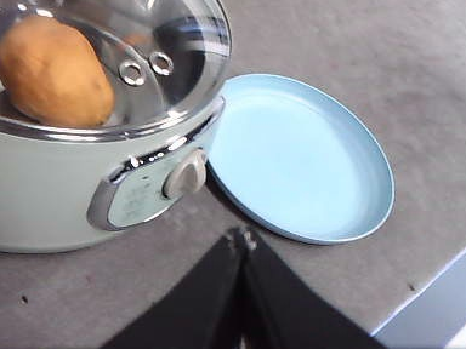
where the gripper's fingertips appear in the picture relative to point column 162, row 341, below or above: Above.
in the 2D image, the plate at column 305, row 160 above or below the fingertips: Above.
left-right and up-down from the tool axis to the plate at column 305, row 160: Right by 0.064 m and down by 0.144 m.
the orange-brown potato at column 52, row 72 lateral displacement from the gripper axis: Left by 0.124 m.
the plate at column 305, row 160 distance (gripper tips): 0.417 m.
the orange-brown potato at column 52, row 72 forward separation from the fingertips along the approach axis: 0.240 m.
